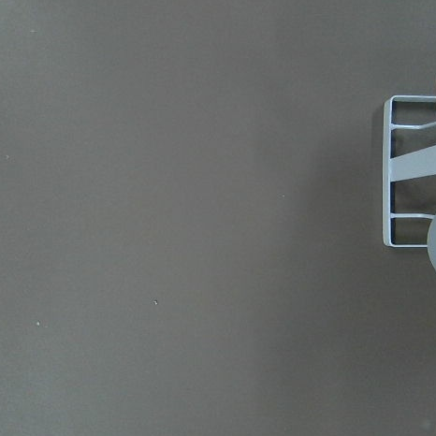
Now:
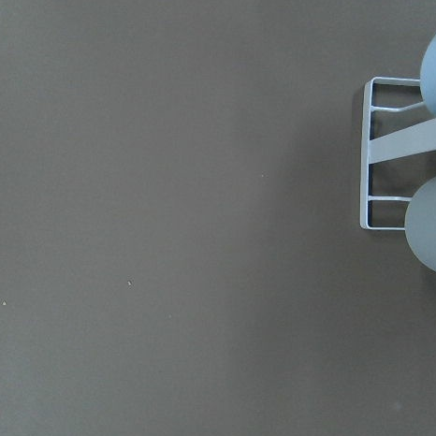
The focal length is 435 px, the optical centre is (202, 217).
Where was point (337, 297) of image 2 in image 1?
[361, 314]
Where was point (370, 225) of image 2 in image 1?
[393, 243]
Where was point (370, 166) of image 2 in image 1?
[392, 183]
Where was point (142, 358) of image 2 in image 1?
[170, 376]
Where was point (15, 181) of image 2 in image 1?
[46, 207]
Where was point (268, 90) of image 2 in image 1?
[288, 111]
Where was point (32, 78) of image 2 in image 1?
[60, 108]
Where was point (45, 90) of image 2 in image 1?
[73, 119]
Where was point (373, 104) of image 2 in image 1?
[393, 122]
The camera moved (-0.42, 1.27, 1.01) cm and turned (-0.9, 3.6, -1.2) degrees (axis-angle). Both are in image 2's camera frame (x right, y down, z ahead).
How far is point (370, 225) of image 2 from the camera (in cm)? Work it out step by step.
Match in image 1: (393, 243)
Lens distortion: small
Without the rotation = (393, 243) rotated by (0.9, -3.6, 1.2) degrees = (361, 239)
Parallax in y = 239 - 225 = 14 px
Pixels from centre = 239 - 217 = 22 px
Depth = (focal length × move down - pixels from centre × move ahead) / parallax = (435 × 1.27 - 22 × 1.01) / 14 = (552.45 - 22.22) / 14 = 530.23 / 14 = 37.9 cm
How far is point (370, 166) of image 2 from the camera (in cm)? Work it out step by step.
Match in image 1: (392, 183)
Lens distortion: small
Without the rotation = (392, 183) rotated by (0.9, -3.6, 1.2) degrees = (361, 181)
Parallax in y = 181 - 166 = 15 px
Pixels from centre = 181 - 217 = -36 px
Depth = (focal length × move down - pixels from centre × move ahead) / parallax = (435 × 1.27 - (-36) × 1.01) / 15 = (552.45 - (-36.36)) / 15 = 588.81 / 15 = 39.3 cm
